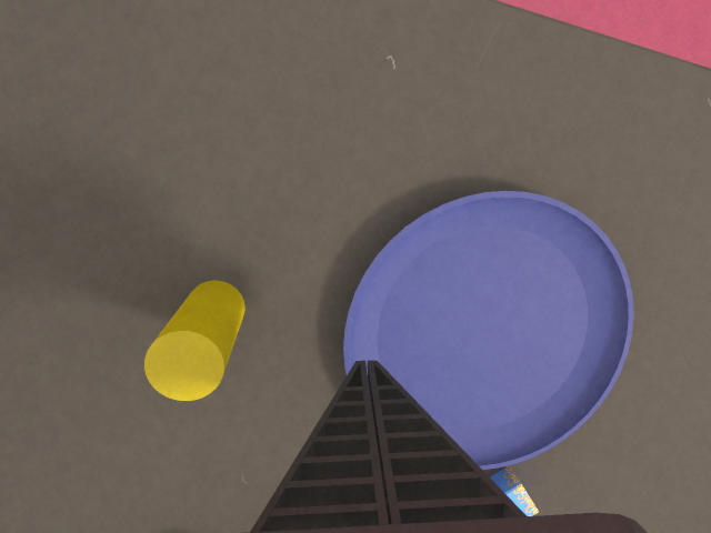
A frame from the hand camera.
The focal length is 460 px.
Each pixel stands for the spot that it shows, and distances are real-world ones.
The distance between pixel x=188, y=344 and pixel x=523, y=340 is 166 millimeters.
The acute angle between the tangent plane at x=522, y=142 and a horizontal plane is 0°.
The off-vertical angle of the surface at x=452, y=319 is 90°.
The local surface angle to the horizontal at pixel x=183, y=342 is 0°.
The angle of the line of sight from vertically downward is 16°.
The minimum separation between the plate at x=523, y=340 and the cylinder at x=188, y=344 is 48 millimeters.
